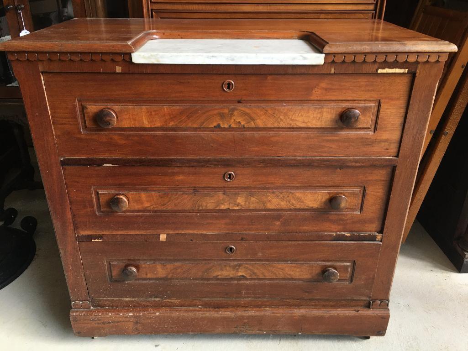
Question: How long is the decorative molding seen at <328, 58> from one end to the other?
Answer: Around 3.3ft, longest side.

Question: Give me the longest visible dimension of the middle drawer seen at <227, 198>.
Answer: I'd put the middle drawer seen at <227, 198> at 2.7ft.

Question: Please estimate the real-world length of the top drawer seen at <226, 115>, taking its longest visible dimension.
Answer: Roughly 2.8ft at its longest.

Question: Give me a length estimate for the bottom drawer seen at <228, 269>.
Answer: I make the bottom drawer seen at <228, 269> about 2.6ft.

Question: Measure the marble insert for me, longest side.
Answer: close to 1.4ft

